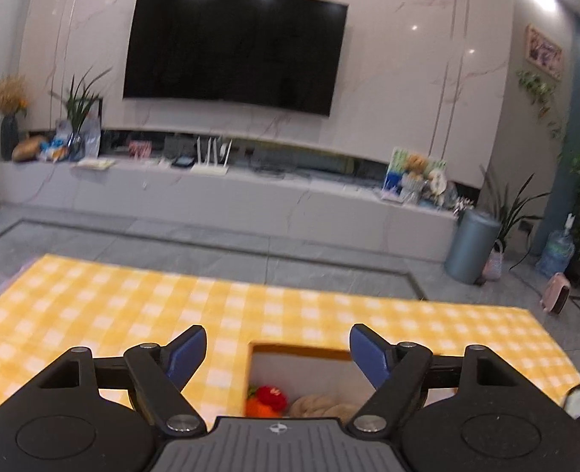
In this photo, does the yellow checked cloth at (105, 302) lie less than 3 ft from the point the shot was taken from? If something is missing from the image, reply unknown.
Yes
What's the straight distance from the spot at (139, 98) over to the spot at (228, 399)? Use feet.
~5.8 ft
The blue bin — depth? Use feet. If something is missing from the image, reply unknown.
~5.2 ft
